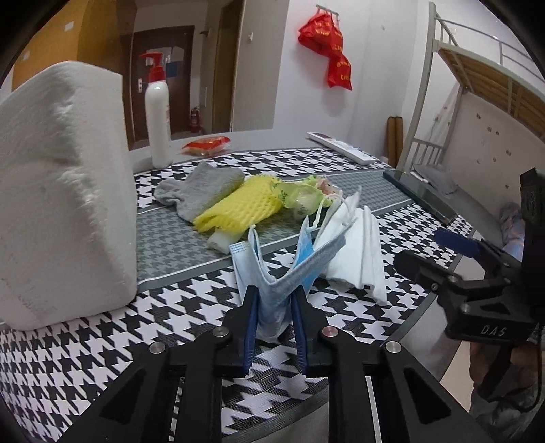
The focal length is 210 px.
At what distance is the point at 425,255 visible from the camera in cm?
20.5

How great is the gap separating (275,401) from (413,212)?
316 millimetres

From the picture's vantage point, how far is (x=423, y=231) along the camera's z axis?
24.2cm

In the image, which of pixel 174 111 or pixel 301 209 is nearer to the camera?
pixel 301 209

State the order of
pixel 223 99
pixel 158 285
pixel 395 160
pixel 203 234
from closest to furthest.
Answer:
1. pixel 158 285
2. pixel 203 234
3. pixel 395 160
4. pixel 223 99

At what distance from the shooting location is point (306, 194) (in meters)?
0.196

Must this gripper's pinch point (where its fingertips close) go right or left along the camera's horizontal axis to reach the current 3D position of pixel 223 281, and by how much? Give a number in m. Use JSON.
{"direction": "left", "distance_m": 0.039}

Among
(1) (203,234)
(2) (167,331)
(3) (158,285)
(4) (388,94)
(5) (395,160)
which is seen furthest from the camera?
(5) (395,160)

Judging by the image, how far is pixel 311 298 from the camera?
0.153 meters

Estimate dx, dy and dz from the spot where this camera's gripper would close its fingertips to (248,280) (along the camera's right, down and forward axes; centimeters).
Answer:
(-1.8, -0.4, 1.6)

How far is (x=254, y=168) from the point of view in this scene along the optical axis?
31.4 centimetres

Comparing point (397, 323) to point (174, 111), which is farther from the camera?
point (174, 111)

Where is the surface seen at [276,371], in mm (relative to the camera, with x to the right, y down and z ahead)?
(2, 82, 109)

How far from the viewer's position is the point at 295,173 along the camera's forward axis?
1.036 ft

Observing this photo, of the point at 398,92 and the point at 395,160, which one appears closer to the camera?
the point at 398,92

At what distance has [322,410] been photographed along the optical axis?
0.090 m

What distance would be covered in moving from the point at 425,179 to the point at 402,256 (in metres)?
1.509

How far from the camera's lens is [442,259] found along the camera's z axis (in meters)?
0.201

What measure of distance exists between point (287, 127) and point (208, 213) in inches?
53.85

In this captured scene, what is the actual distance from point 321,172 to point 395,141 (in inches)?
85.62

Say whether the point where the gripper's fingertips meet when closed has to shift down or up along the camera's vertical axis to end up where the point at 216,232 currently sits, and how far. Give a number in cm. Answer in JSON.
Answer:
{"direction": "up", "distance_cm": 3.9}

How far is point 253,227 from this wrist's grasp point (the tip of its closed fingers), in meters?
0.058

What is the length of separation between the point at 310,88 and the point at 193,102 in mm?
2712

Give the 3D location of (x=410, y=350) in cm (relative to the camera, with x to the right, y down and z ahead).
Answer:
(10.5, 8.8, 11.9)

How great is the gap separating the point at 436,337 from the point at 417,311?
1.27 inches

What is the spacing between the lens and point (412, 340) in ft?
0.413

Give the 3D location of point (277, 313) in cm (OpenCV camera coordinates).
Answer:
(0.2, 4.3, 11.2)
